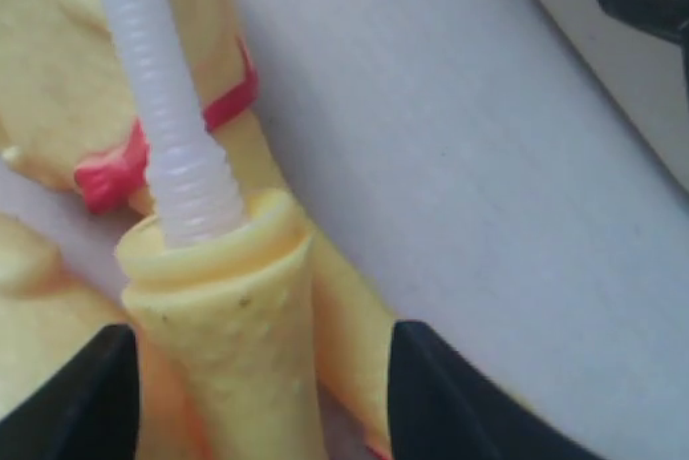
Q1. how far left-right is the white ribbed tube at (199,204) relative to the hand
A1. The off-center distance of the white ribbed tube at (199,204) from the gripper centerline is 0.012 m left.

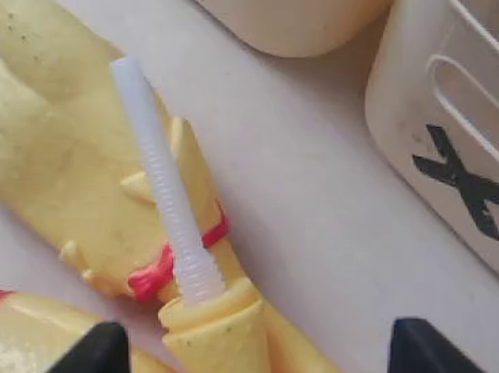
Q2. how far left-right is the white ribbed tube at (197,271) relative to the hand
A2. The off-center distance of the white ribbed tube at (197,271) from the gripper centerline is 0.022 m left.

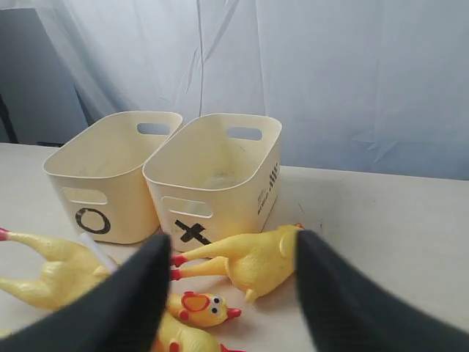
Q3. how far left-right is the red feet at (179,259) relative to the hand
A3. The off-center distance of the red feet at (179,259) from the gripper centerline is 0.064 m left.

